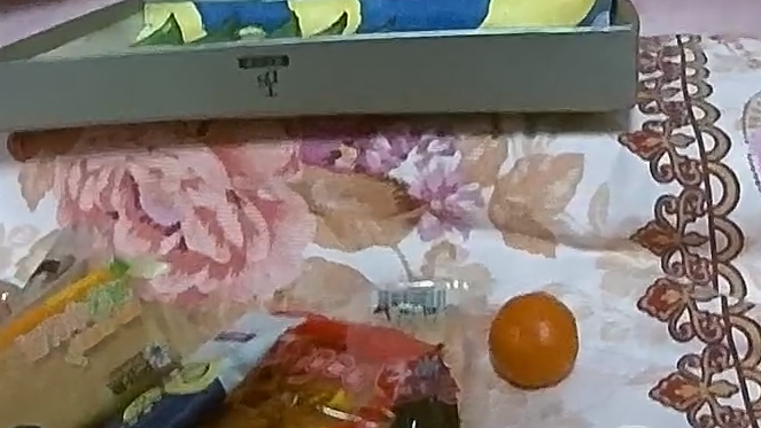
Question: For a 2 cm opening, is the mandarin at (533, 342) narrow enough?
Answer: No

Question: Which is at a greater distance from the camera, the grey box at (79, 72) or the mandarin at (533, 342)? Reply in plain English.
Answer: For the grey box at (79, 72) versus the mandarin at (533, 342), the deeper object is the grey box.

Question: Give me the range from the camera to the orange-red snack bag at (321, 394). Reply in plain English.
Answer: Looking through the camera, the orange-red snack bag at (321, 394) is about 29.1 cm away.

